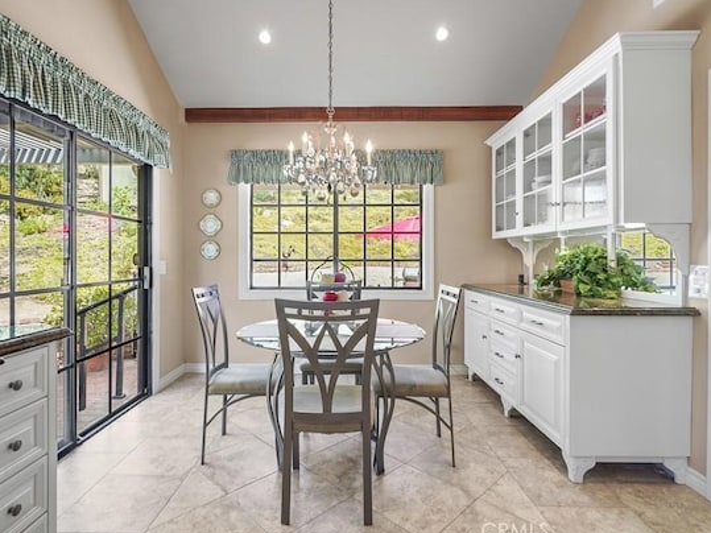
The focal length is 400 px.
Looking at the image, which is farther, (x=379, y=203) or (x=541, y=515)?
(x=379, y=203)

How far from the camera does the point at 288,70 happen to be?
3.62 metres

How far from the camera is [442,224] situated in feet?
13.7

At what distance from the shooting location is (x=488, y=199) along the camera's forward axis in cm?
418

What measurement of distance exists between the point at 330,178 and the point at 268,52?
180 centimetres

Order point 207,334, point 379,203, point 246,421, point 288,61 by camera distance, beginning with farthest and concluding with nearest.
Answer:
point 379,203 → point 288,61 → point 246,421 → point 207,334

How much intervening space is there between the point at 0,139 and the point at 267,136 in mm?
2389

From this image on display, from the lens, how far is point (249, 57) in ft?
11.4

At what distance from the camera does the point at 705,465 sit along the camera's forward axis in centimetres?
217

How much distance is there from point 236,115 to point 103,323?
2.37m

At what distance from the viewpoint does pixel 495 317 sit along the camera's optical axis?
324cm

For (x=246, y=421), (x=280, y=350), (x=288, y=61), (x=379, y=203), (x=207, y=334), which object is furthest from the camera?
(x=379, y=203)

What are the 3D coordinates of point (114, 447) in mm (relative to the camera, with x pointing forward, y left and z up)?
(2531, 1575, -1179)

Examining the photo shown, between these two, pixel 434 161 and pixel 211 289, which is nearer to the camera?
pixel 211 289

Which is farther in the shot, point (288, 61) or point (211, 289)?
point (288, 61)

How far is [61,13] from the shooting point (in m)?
2.30

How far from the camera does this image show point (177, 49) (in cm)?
340

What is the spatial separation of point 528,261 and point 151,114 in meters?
3.70

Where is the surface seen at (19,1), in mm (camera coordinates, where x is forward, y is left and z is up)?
(1998, 1782, 1400)

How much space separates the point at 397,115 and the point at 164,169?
2355 mm

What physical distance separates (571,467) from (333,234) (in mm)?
2816

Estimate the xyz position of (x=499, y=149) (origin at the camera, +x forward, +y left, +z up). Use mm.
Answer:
(3918, -1389, 1139)

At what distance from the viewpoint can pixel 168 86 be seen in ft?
12.1
